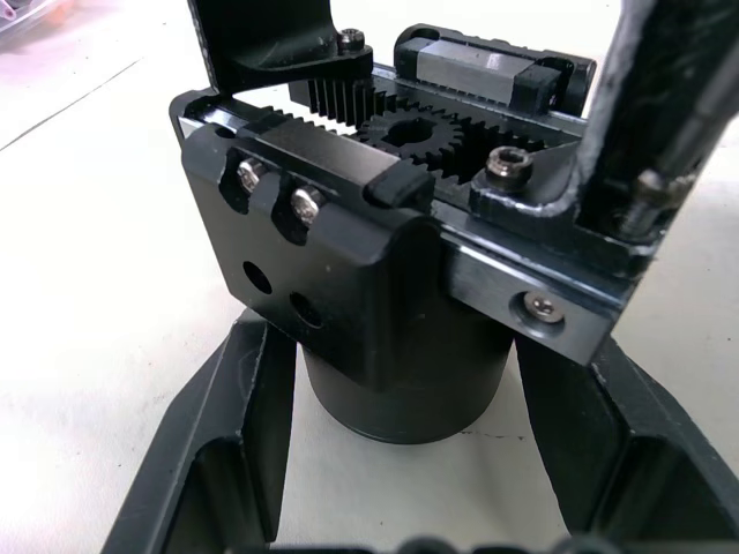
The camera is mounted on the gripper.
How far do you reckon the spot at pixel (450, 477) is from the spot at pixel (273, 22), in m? 0.089 m
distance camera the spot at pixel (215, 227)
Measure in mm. 68 mm
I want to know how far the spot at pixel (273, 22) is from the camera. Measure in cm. 7.5 cm
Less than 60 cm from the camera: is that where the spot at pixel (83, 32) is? yes
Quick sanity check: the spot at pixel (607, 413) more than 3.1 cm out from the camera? yes
